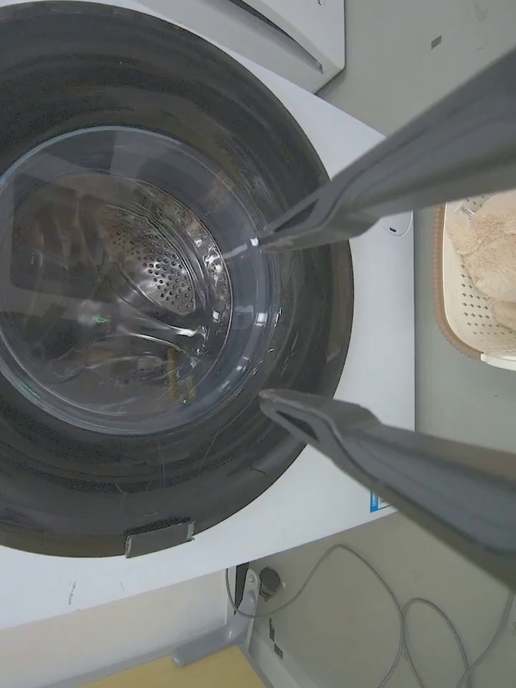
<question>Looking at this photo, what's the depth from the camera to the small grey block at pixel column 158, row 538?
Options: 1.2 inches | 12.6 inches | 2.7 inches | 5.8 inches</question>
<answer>12.6 inches</answer>
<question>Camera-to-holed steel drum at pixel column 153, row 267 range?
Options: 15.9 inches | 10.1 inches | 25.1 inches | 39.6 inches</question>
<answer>15.9 inches</answer>
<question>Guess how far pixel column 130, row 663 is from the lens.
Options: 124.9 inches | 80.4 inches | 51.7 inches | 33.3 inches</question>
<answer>33.3 inches</answer>
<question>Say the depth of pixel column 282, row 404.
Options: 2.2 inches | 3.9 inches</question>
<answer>3.9 inches</answer>
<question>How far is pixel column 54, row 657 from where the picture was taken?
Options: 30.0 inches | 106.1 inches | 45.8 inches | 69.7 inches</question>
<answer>30.0 inches</answer>
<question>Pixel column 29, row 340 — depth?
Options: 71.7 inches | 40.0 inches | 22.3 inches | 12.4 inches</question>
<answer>12.4 inches</answer>
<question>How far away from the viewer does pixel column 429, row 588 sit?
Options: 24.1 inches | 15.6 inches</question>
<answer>24.1 inches</answer>
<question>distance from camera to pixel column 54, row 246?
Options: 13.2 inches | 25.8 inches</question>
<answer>13.2 inches</answer>
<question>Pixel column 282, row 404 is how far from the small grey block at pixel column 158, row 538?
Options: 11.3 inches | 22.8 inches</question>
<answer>11.3 inches</answer>
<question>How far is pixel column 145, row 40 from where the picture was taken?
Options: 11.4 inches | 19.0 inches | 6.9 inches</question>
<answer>11.4 inches</answer>
